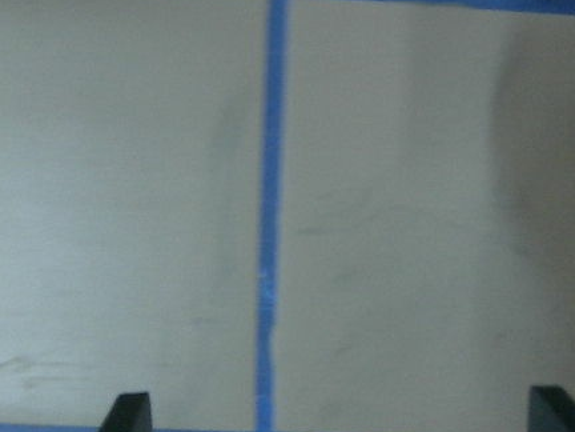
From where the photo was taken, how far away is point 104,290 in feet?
1.04

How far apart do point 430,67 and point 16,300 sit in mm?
235

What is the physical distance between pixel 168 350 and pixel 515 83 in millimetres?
220

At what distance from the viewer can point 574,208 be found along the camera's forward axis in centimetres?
31.3

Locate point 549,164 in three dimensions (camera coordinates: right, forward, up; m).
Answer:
(0.130, 0.306, 0.025)

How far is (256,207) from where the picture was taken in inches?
12.09

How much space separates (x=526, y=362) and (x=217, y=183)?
0.19 m

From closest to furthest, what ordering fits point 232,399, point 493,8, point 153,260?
point 493,8 → point 153,260 → point 232,399

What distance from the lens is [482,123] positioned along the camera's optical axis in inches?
11.79

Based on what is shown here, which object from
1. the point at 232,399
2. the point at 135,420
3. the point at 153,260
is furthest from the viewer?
the point at 232,399

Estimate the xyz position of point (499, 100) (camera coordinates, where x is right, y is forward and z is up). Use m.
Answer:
(0.103, 0.297, 0.056)

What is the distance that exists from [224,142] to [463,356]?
0.17 meters

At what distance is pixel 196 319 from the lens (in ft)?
1.06

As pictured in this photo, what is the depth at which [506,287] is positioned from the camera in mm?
323

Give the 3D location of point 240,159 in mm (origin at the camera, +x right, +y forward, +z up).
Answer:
(-23, 300, 28)

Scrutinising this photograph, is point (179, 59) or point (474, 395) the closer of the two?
point (179, 59)

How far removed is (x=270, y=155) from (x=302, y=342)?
0.329 feet

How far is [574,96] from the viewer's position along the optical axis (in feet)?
0.97

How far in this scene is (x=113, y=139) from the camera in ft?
0.97

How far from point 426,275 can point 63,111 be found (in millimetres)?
197

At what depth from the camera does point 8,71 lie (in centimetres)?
28.5

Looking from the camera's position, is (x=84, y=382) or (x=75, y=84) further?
(x=84, y=382)

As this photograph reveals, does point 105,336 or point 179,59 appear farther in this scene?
point 105,336
